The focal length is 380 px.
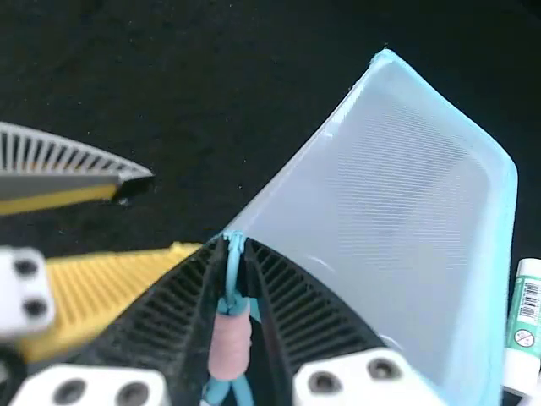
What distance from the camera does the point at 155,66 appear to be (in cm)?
27.4

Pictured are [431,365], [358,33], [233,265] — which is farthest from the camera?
[358,33]

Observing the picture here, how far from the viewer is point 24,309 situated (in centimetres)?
8.9

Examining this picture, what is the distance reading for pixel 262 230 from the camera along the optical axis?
0.744ft

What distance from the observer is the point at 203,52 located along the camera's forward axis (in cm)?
28.4

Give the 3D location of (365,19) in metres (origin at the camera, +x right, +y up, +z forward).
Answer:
(0.081, 0.146, 0.313)

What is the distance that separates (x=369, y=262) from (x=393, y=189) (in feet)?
0.183

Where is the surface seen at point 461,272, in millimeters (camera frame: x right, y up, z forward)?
(122, -46, 241)

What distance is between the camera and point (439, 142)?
0.278 meters

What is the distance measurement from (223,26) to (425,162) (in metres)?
0.181

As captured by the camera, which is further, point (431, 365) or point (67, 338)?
point (431, 365)

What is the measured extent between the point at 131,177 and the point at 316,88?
0.175 m

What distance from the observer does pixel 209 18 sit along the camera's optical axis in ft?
0.969

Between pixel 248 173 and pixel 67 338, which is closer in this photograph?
pixel 67 338

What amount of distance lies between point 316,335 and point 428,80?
27.0cm

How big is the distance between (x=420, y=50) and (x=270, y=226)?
7.80 inches

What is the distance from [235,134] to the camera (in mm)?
262

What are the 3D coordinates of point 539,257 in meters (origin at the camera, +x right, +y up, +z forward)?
(0.183, -0.039, 0.256)

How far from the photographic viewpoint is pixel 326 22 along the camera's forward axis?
30.8 centimetres

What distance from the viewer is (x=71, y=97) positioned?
257 millimetres

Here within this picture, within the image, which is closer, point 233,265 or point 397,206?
point 233,265

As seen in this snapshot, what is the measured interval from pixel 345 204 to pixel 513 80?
7.39 inches

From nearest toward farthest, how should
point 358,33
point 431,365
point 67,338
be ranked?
point 67,338 → point 431,365 → point 358,33
